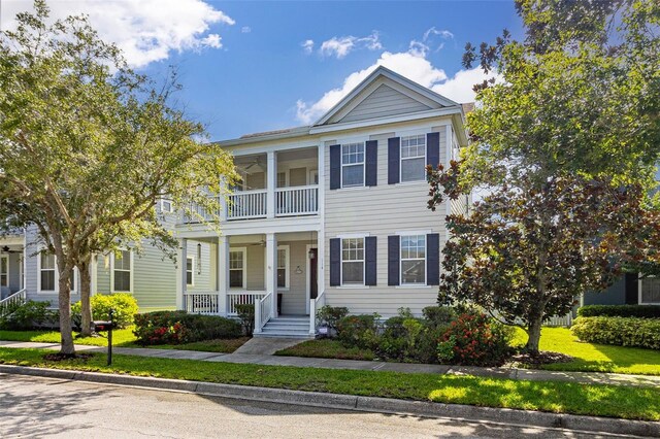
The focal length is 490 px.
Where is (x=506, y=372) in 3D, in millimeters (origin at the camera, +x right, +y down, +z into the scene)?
(3513, 3042, 9805)

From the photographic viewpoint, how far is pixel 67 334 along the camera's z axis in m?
11.9

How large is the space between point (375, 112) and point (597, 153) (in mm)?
8719

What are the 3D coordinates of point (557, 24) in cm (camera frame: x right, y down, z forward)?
(396, -340, 859)

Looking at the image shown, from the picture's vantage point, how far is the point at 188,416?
23.6 feet

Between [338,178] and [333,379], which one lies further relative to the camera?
[338,178]

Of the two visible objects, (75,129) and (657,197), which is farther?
(657,197)

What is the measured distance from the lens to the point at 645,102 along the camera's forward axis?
7.31m

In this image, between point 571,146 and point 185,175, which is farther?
point 185,175

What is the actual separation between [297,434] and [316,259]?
1172cm

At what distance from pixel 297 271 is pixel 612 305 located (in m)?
10.6

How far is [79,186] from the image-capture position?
1071cm

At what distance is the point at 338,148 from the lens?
16016 millimetres

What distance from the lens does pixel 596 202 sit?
33.5 feet

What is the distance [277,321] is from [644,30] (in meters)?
12.2

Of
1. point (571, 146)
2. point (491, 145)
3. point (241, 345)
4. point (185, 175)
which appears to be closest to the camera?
point (571, 146)

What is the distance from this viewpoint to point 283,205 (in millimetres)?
16781

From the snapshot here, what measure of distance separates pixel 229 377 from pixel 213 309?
8.44m

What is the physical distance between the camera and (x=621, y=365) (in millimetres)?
10391

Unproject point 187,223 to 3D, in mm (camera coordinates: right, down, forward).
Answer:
(-5100, 129, 17625)

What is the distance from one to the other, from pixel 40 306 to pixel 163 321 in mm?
7060

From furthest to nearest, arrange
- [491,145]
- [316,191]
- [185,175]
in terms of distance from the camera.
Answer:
1. [316,191]
2. [185,175]
3. [491,145]

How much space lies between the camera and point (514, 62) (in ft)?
30.3
